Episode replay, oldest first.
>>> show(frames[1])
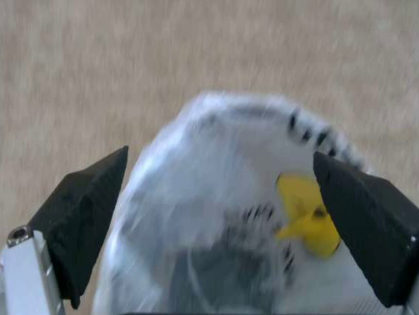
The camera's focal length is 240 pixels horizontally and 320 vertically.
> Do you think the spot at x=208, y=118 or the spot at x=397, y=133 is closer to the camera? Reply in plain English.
It looks like the spot at x=208, y=118 is nearer.
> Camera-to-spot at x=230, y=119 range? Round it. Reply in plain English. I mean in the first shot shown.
Maybe 27 cm.
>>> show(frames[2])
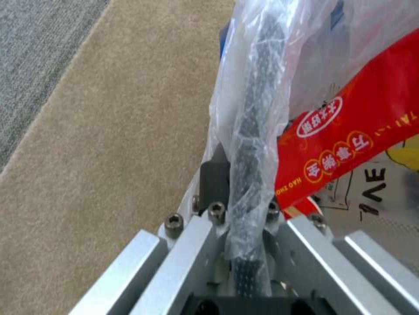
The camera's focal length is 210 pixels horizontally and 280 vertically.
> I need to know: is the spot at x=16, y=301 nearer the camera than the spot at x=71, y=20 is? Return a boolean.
true
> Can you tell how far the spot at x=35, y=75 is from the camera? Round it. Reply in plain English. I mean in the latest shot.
The spot at x=35, y=75 sits about 39 cm away.
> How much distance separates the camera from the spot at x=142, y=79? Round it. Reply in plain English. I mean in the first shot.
Close to 56 cm.
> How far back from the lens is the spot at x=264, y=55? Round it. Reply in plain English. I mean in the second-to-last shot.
Somewhere near 61 cm.
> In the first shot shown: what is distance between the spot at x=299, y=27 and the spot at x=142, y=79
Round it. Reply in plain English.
My estimate is 43 cm.
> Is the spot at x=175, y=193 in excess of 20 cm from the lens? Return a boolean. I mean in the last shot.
true
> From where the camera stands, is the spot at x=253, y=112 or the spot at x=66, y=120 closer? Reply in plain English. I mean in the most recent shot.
The spot at x=253, y=112 is closest.
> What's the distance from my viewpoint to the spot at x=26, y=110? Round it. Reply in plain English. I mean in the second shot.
Somewhere near 37 cm.
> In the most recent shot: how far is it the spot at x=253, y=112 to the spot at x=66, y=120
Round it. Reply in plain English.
39 cm
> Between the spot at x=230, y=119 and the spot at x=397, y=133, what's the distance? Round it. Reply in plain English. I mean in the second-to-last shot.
The distance is about 51 cm.
